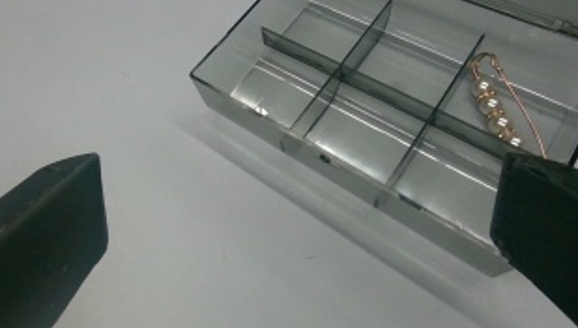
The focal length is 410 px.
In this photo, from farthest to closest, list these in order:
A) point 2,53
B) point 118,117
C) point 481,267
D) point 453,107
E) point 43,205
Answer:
point 2,53 > point 118,117 > point 453,107 > point 481,267 > point 43,205

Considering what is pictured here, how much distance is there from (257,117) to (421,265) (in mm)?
112

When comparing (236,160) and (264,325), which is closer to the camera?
(264,325)

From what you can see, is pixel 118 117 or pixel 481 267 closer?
pixel 481 267

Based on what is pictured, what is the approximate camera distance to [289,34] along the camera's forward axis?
0.28m

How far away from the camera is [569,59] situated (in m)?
0.22

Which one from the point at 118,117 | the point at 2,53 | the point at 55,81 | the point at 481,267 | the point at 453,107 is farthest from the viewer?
the point at 2,53

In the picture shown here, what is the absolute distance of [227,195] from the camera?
23.8 cm

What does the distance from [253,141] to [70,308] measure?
5.50 inches

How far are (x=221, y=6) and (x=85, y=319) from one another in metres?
0.23

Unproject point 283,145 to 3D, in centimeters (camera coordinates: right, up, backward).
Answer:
(-0.4, 1.1, -23.2)

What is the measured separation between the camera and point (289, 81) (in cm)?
26.4

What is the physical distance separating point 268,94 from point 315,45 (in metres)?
0.05

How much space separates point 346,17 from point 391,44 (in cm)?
3.9

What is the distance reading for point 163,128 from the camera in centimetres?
26.4

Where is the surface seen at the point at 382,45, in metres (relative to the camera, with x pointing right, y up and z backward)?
(0.061, 0.077, -0.267)

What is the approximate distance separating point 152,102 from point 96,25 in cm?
10.4

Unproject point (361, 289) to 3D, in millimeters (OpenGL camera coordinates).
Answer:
(36, -62, -209)

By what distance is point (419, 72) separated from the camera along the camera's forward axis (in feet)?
0.84

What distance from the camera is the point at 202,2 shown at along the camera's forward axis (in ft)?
1.02

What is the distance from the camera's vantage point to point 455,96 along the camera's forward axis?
0.25 meters

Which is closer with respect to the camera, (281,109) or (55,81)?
(281,109)

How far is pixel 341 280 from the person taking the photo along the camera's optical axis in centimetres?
21.1
